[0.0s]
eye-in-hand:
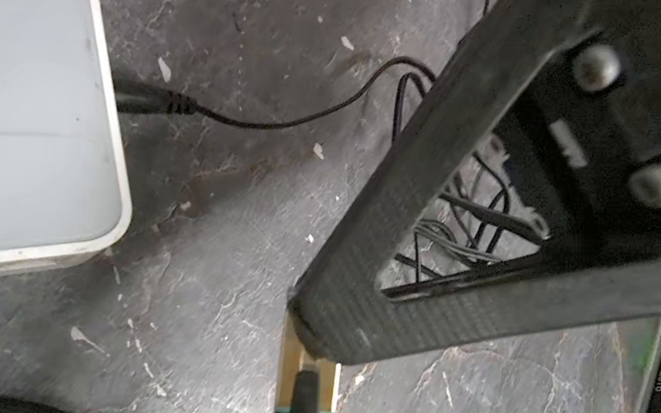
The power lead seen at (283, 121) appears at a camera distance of 18.8 centimeters.
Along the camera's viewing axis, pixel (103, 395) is 12.7 centimeters out.
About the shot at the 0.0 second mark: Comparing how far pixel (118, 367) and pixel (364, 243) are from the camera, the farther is pixel (118, 367).
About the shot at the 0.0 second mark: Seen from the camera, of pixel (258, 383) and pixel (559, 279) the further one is pixel (258, 383).
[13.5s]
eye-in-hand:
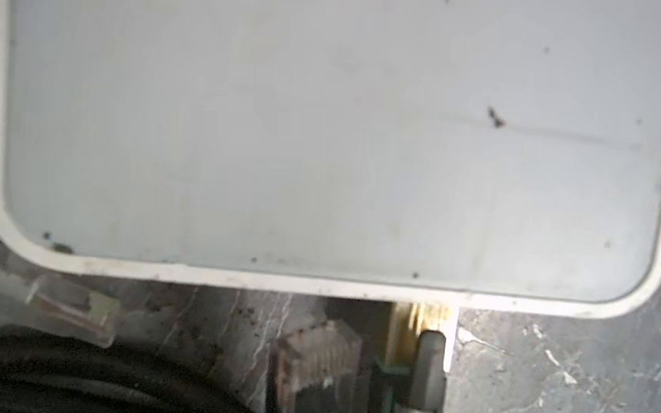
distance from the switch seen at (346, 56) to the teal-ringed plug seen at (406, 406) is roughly 5.3 centimeters
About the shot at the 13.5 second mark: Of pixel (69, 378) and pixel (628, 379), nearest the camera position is pixel (69, 378).
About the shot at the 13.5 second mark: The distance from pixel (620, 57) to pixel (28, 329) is 10.7 centimeters.
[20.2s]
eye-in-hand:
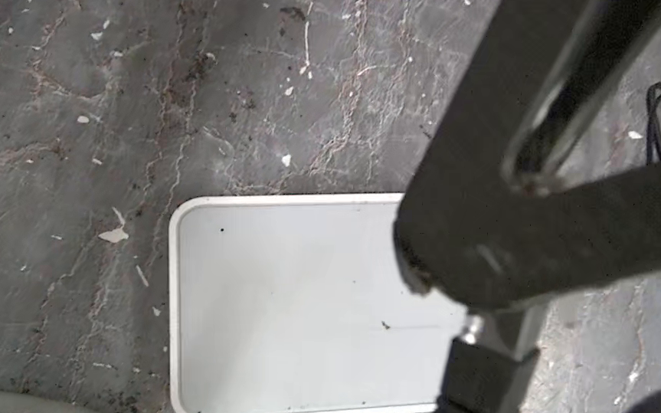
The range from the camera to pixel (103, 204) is 18.4 centimeters.
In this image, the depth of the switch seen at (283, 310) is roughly 16.7 centimeters.
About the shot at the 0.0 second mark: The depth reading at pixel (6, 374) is 11.5 centimeters.
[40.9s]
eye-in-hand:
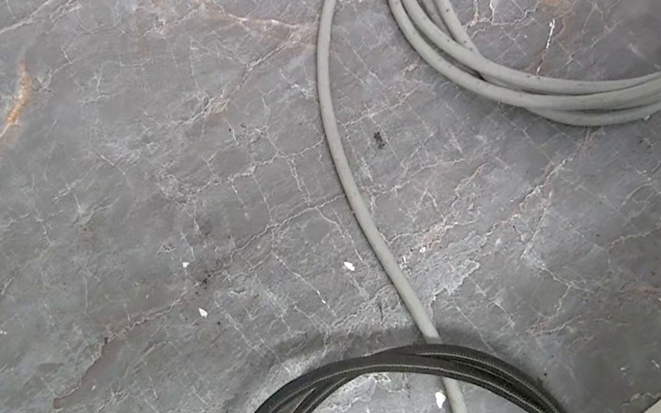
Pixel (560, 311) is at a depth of 24.0 centimeters.
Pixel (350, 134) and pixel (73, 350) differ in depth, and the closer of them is pixel (73, 350).
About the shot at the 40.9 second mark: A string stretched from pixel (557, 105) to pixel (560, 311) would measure 9.5 centimeters.
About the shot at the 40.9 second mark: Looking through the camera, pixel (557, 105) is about 26.7 centimeters away.
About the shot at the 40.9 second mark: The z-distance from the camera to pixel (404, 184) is 26.3 centimeters.
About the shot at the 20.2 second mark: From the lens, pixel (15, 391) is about 16.4 centimeters away.
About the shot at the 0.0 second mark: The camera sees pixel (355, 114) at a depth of 21.4 centimeters.
